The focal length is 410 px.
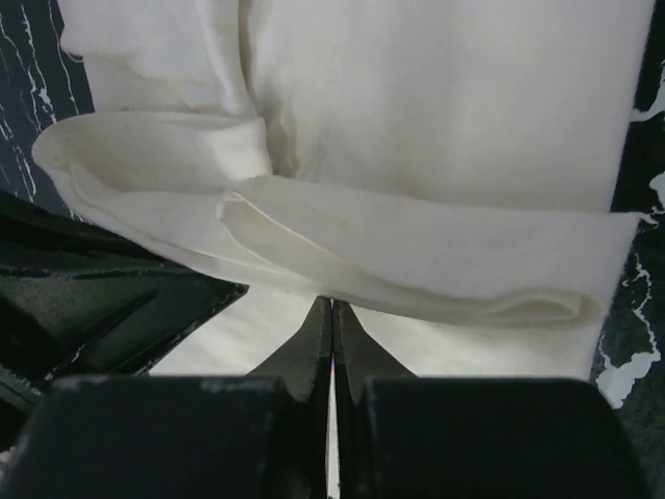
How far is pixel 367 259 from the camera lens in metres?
0.122

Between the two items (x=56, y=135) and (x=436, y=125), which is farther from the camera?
(x=56, y=135)

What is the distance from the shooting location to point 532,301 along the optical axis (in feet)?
0.359

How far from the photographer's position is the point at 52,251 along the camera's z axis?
15.1 cm

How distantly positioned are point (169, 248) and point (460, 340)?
4.60 inches

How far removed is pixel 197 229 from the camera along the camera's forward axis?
0.164 m

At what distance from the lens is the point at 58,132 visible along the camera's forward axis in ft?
0.630

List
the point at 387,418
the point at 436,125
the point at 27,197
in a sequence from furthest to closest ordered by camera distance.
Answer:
1. the point at 27,197
2. the point at 436,125
3. the point at 387,418

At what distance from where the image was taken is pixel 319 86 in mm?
148

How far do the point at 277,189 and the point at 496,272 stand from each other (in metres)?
0.072

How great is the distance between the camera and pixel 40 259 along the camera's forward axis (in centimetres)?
13.6

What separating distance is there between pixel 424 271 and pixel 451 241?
1.3 cm

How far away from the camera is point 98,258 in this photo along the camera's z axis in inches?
5.86

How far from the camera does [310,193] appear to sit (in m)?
0.137

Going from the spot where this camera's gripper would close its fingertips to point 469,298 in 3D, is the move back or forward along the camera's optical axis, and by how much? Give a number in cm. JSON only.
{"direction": "back", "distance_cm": 3.9}

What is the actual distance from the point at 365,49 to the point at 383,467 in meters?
0.137

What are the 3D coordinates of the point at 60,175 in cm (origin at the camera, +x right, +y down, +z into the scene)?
(-12.9, -3.7, 18.9)

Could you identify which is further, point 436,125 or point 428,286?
point 436,125

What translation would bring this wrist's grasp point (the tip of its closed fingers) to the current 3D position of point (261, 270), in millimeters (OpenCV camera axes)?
(-26, -13, 1)

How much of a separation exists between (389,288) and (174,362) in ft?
0.644

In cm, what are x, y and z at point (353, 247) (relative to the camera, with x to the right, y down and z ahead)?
(0.5, -0.2, 12.4)

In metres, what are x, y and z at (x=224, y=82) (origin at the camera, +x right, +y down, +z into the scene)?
(-0.042, -0.064, 0.151)

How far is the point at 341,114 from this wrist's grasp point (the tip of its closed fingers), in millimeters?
71

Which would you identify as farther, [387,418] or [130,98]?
[130,98]

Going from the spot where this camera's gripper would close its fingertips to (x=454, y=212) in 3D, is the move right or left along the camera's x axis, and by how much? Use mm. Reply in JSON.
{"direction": "right", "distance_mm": 39}

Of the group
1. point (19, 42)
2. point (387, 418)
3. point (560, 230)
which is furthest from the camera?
point (19, 42)

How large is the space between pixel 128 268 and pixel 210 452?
0.135 meters
